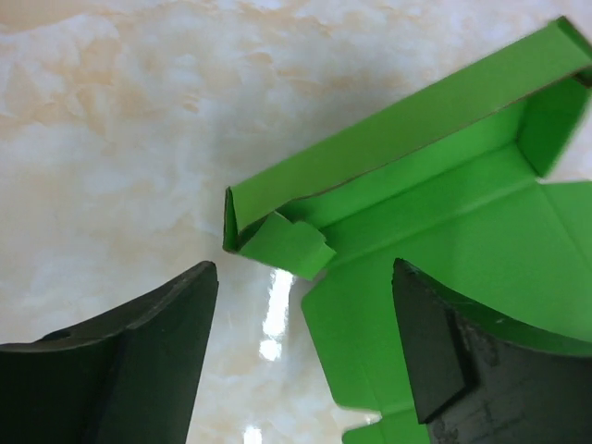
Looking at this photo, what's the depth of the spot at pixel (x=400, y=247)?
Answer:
The estimated depth of the spot at pixel (x=400, y=247) from the camera is 0.187 m.
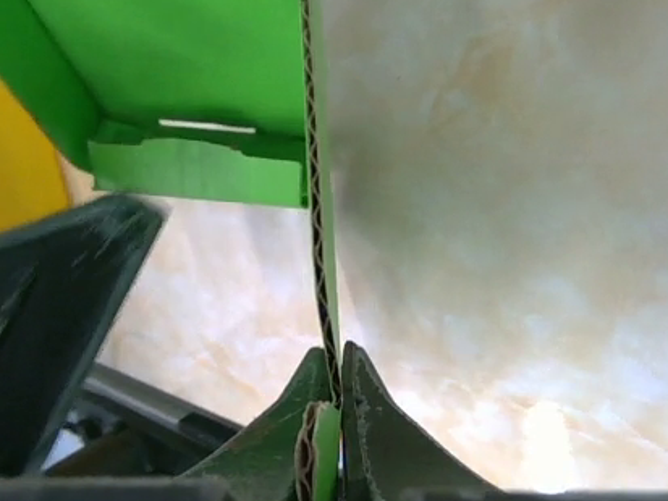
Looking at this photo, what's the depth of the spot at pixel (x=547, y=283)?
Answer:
The estimated depth of the spot at pixel (x=547, y=283) from the camera is 0.189 m.
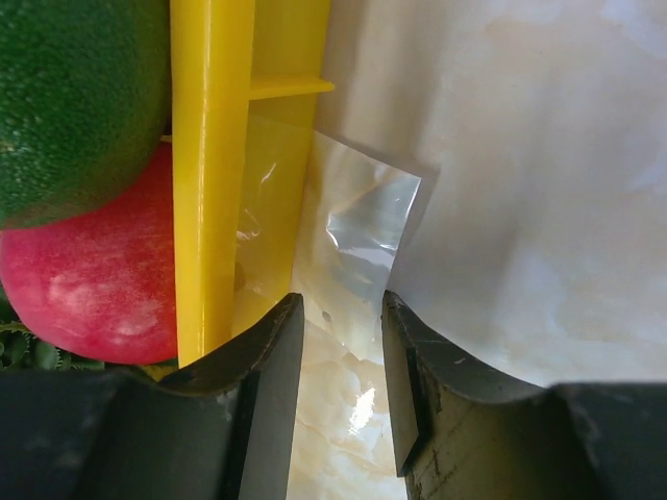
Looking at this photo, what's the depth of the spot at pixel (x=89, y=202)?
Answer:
The estimated depth of the spot at pixel (x=89, y=202) from the camera is 0.085 m.
